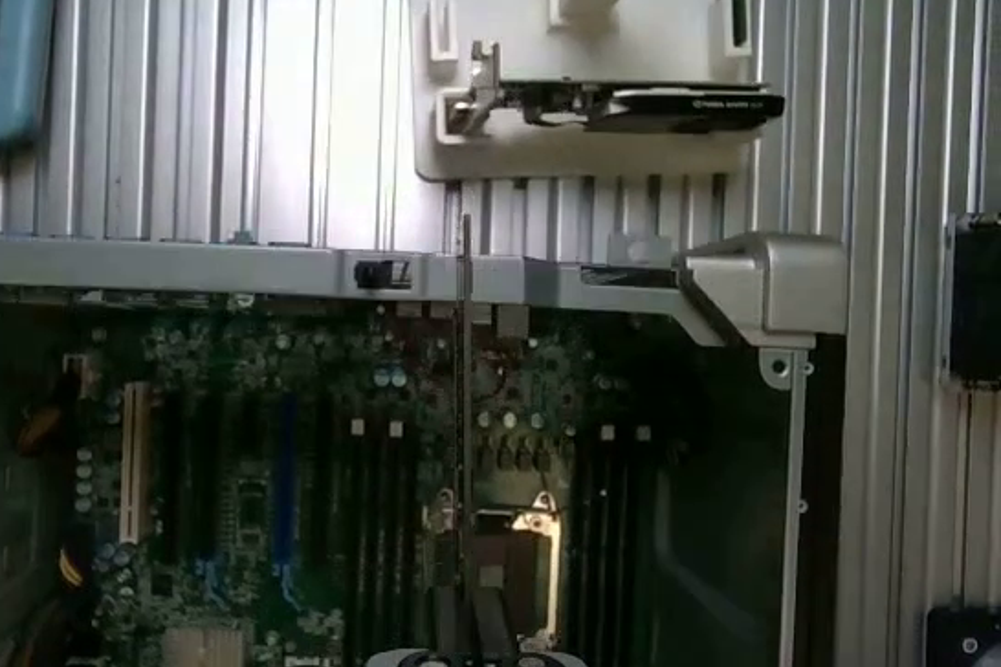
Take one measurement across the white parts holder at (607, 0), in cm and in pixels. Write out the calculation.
Actual size ≈ 17.8 cm
Opposite edges: (413, 35), (731, 28)
Size in pixels = √((731 − 413)² + (35 − 28)²) = 318 px
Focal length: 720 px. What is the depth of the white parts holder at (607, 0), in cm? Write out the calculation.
Depth = focal length × actual size / size in pixels = 720 × 17.8 / 318 = 40.3 cm
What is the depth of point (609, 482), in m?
0.408
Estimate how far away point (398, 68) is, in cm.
42.3
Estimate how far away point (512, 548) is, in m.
0.408
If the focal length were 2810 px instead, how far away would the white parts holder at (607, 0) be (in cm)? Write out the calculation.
Depth = focal length × actual size / size in pixels = 2810 × 17.8 / 318 = 157.3 cm
